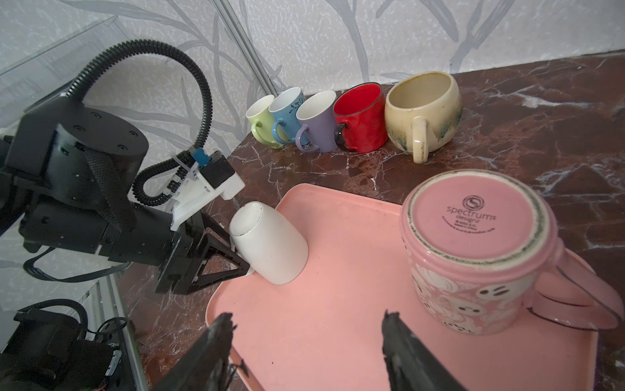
Along the camera's viewing axis, the point at (462, 343) is 20.3cm out.
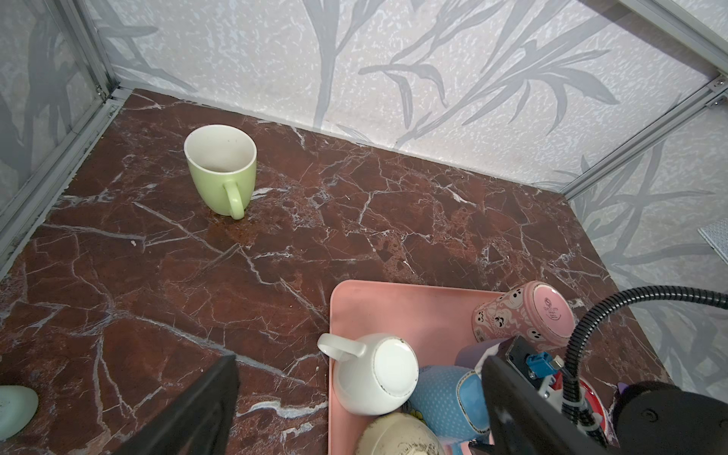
Along the camera's viewing axis, the point at (396, 245) is 47.6cm out.
